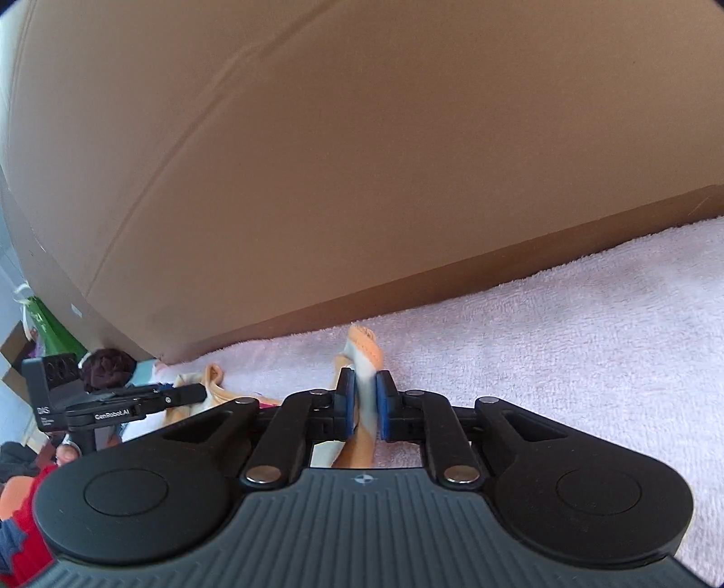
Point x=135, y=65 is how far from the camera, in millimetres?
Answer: 139
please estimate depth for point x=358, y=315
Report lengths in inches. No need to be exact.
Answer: 10
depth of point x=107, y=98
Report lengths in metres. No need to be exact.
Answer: 0.16
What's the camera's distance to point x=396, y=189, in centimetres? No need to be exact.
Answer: 18
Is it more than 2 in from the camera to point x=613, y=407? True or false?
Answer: true
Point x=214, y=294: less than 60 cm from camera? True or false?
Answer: true
